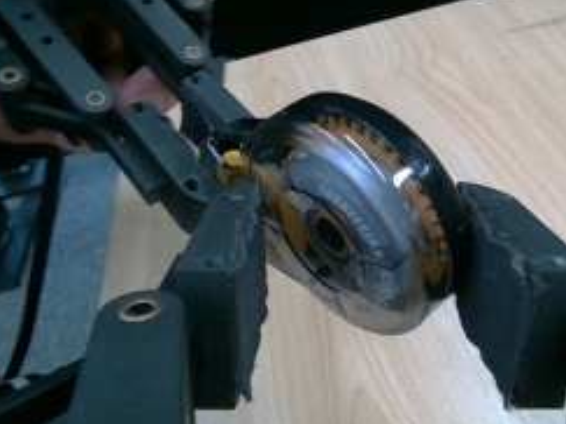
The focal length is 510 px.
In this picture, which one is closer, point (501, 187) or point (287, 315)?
point (287, 315)

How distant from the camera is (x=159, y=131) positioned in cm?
13.6

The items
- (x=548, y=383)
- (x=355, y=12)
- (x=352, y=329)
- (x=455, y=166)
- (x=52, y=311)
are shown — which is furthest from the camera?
(x=52, y=311)

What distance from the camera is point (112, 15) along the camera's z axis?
0.17 metres

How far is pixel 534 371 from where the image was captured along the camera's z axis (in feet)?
0.24

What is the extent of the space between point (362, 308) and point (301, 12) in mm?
665

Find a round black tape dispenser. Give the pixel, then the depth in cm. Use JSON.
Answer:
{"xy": [350, 224], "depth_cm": 8.5}

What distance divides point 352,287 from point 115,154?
0.08 metres

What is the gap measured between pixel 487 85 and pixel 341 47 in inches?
5.31

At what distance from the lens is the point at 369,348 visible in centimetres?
22.9

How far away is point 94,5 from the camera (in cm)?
16.7

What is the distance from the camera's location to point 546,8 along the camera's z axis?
0.39 meters

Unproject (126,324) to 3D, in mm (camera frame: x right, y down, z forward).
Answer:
(-20, 15, 68)

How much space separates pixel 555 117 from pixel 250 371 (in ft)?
0.97

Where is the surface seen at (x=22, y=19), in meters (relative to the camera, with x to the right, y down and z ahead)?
(-0.074, -0.055, 0.146)

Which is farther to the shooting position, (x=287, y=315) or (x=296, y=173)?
(x=287, y=315)

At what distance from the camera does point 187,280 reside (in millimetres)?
73

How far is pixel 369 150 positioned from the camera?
83mm
